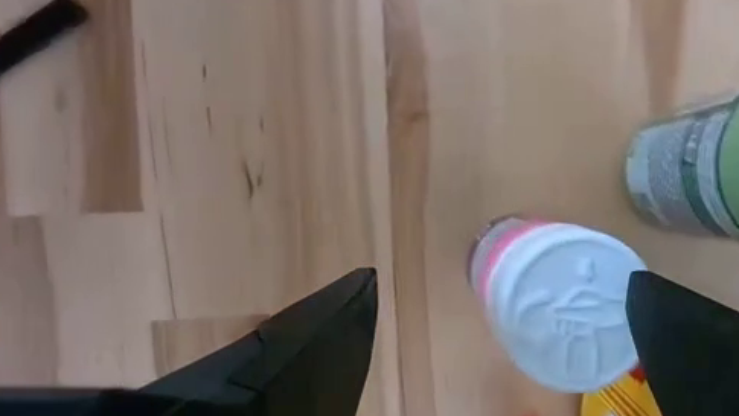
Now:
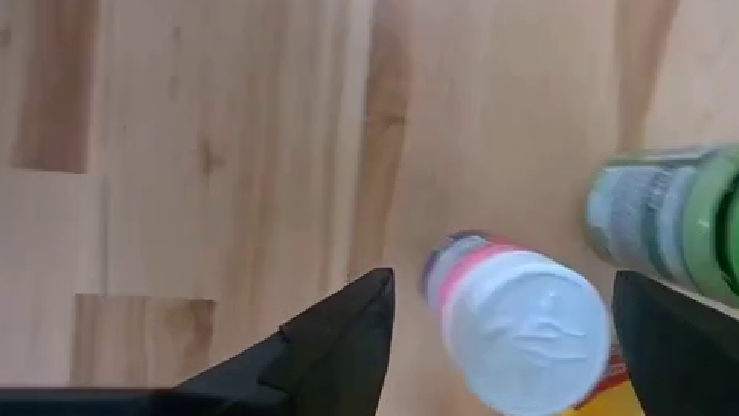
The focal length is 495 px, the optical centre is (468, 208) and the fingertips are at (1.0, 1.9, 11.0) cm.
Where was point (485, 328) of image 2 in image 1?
[521, 305]
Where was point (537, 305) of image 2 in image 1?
[572, 274]
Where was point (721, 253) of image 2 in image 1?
out of view
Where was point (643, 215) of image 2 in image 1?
[682, 171]
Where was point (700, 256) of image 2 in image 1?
out of view
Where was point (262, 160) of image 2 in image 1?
[298, 174]
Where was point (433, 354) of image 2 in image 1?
[490, 342]
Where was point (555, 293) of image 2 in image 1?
[589, 259]
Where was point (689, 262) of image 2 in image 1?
[735, 212]
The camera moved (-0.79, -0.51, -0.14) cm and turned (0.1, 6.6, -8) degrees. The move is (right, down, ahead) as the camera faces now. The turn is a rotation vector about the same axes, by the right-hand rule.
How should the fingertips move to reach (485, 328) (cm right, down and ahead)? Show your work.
Same point in image 1: (521, 305)
Lens distortion: small
Without the rotation = (521, 305) rotated by (-0.1, -6.6, 8) degrees = (450, 308)
Shift in x = 450 - 485 = -35 px
Pixels from centre = 450 - 468 = -18 px
Depth = (focal length * move right - pixels from centre * move ahead) / shift = (495 * (-0.79) - (-18) * (-0.14)) / (-35) = (-391.05 - 2.52) / (-35) = -393.57 / (-35) = 11.2 cm
Right of the camera = (x - centre x) * depth / focal length = (485 - 468) * 11.2 / 495 = 0.4 cm
Down from the camera = (y - centre y) * depth / focal length = (328 - 208) * 11.2 / 495 = 2.7 cm
From the fingertips = (right, down, depth) - fingertips = (0.4, 2.7, 11.2) - (1.0, 1.9, 11.0) = (-0.6, 0.8, 0.2) cm
Is that point where the fingertips would close? yes
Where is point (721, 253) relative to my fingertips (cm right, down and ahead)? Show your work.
Same point in image 1: out of view, so can't triangulate
Depth ~ 12.8 cm
Right of the camera = (x - centre x) * depth / focal length = (721 - 468) * 12.8 / 495 = 6.5 cm
Down from the camera = (y - centre y) * depth / focal length = (253 - 208) * 12.8 / 495 = 1.2 cm
From the fingertips = (right, down, depth) - fingertips = (6.5, 1.2, 12.8) - (1.0, 1.9, 11.0) = (5.5, -0.7, 1.8) cm
Is that point where the fingertips would close? no
